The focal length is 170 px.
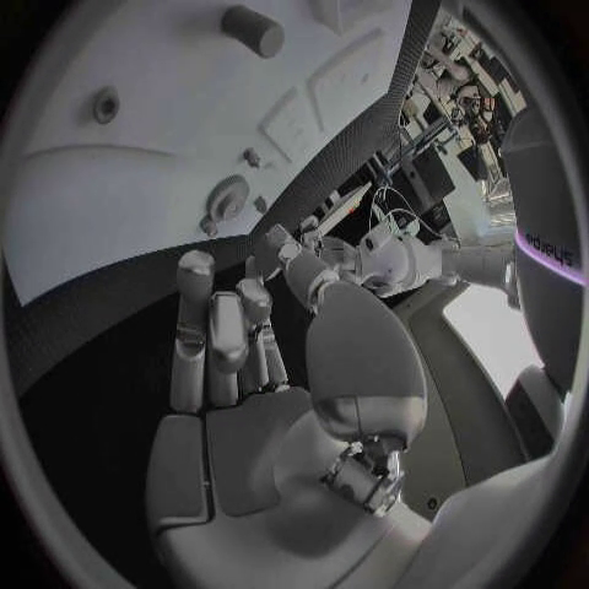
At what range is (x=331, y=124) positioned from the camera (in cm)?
20.7

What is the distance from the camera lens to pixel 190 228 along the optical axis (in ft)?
0.611

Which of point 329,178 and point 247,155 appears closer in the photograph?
point 247,155

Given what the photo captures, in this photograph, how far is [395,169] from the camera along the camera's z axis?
3.185 ft

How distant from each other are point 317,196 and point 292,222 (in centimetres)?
12.1

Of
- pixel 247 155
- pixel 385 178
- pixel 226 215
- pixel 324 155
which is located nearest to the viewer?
pixel 247 155

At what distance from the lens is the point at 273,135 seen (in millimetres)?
151

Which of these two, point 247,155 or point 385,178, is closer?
point 247,155

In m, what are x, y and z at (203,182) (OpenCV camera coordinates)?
(-0.092, -0.095, 0.144)

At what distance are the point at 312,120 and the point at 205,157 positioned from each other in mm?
143

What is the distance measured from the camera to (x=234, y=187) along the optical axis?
175 mm

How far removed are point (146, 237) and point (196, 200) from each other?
6.5 cm

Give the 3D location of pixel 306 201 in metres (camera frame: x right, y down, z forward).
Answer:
(0.052, -0.243, 0.509)

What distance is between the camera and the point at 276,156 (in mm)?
201

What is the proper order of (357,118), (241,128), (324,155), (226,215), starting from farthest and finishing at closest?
(324,155) → (357,118) → (226,215) → (241,128)

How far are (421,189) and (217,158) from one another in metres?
1.269

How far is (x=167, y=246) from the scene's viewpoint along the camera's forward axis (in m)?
0.170

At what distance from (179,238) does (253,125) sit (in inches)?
5.55

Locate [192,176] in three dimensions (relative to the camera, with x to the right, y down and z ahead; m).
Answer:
(-0.094, -0.091, 0.126)

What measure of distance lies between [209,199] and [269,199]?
0.156 metres

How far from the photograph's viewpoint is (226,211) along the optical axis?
187 millimetres

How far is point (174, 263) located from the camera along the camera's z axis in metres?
0.223
